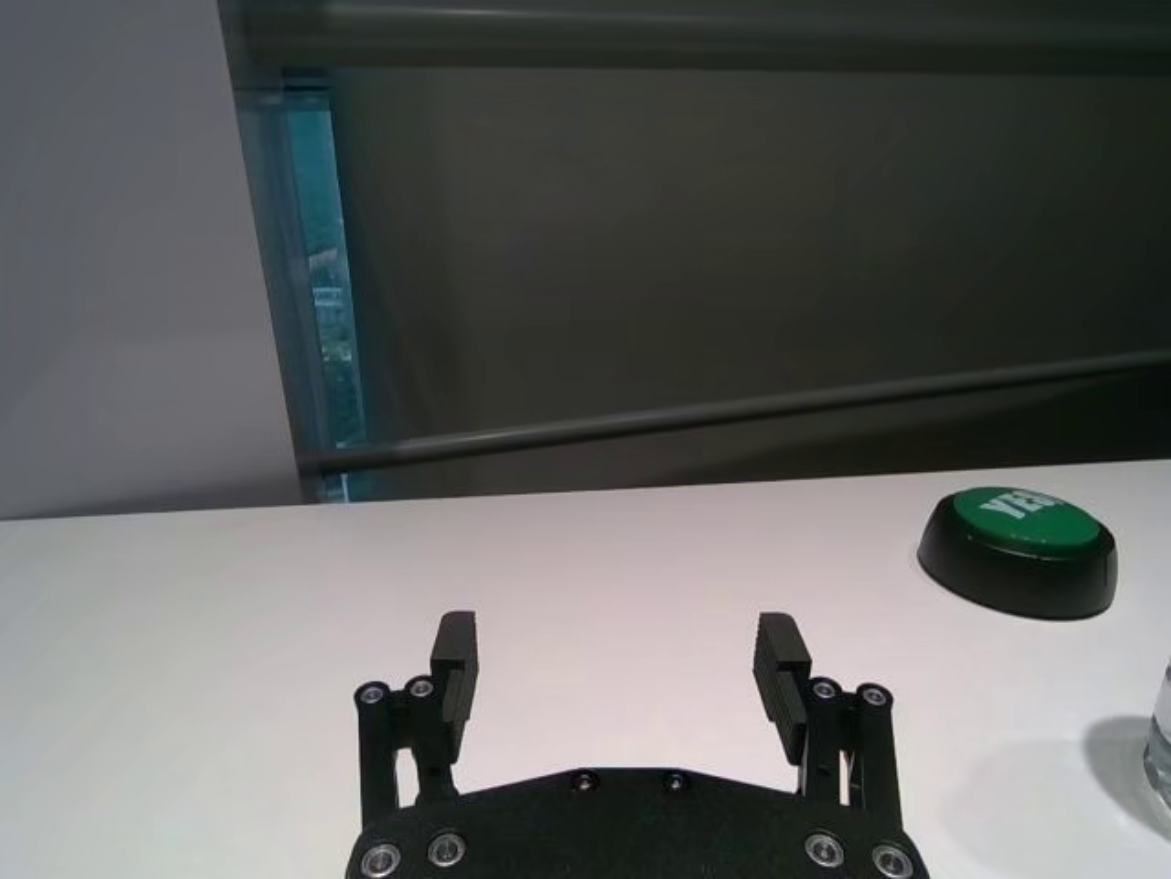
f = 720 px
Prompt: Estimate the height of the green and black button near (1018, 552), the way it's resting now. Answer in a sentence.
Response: In this pose, the height of the green and black button near (1018, 552) is 1.6 inches.

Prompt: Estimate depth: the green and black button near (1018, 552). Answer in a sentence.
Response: The green and black button near (1018, 552) has a depth from the camera of 13.1 inches.

